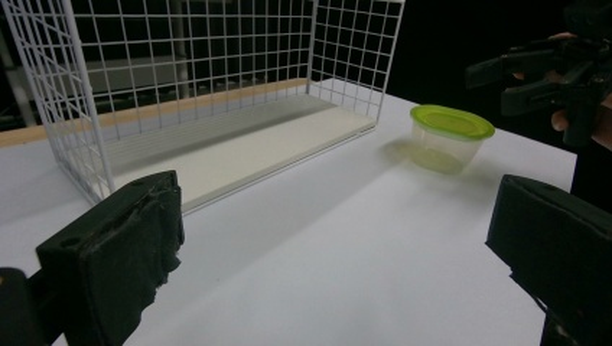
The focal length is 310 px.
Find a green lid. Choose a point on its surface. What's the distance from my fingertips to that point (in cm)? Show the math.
Where the fingertips would meet: pixel (334, 191), depth ≈ 11.2 cm
Green lid: pixel (451, 123), depth ≈ 40.1 cm
Forward = object depth - fingertip depth = 40.1 - 11.2 = 28.9 cm
Right of the fingertips ≈ 17.8 cm
Down from the fingertips ≈ -7.0 cm
Total distance = √(forward² + right² + down²) = √(28.9² + 17.8² + (-7.0)²) = 34.7 cm
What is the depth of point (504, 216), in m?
0.087
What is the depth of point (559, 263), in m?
0.072
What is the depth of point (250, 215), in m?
0.289
